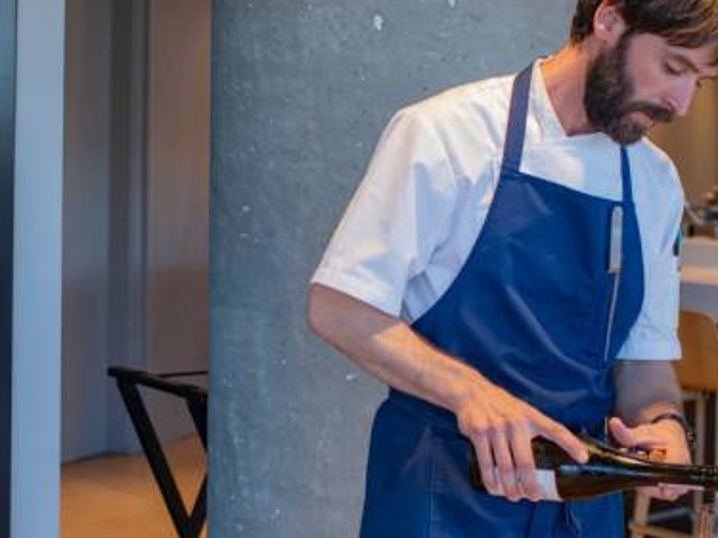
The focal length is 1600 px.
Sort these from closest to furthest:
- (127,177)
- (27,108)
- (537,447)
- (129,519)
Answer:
(537,447)
(27,108)
(129,519)
(127,177)

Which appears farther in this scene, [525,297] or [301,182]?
[301,182]

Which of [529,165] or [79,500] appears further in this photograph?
[79,500]

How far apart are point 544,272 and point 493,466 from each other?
1.12ft

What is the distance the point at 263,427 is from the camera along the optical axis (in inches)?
130

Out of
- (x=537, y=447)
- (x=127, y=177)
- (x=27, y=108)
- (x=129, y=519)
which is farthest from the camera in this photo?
(x=127, y=177)

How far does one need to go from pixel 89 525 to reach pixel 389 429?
4.43m

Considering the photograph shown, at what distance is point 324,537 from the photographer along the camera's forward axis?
3.28m

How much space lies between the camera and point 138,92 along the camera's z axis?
25.9 ft

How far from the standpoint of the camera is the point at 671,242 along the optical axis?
96.2 inches

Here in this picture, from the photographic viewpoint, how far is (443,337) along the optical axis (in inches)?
87.9

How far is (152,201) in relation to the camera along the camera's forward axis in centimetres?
796

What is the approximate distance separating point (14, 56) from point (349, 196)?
29.0 inches

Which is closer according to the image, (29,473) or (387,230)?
(387,230)

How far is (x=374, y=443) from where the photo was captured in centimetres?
230

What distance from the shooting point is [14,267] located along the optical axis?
116 inches

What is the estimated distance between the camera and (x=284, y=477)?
10.8 feet

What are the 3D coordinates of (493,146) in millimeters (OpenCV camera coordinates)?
(184, -169, 2232)

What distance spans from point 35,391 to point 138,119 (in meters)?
5.04

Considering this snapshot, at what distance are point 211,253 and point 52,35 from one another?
2.30ft

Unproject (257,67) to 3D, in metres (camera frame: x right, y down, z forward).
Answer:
(-0.21, -0.41, 3.29)

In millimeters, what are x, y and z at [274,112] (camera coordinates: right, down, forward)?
(-172, -320, 3271)

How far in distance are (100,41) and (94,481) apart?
2.15 metres
